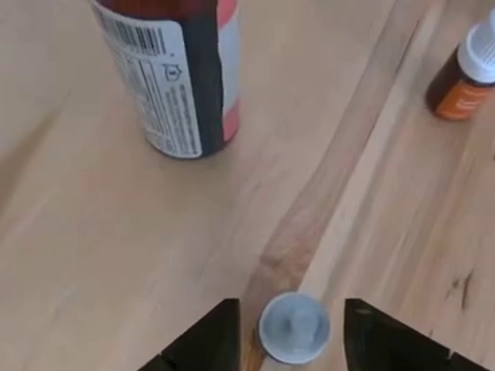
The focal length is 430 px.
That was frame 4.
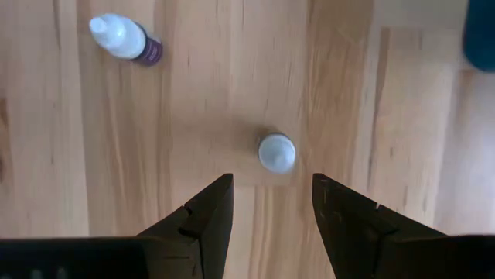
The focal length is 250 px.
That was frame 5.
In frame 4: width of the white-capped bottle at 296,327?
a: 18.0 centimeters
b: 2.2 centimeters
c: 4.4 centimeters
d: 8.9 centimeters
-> b
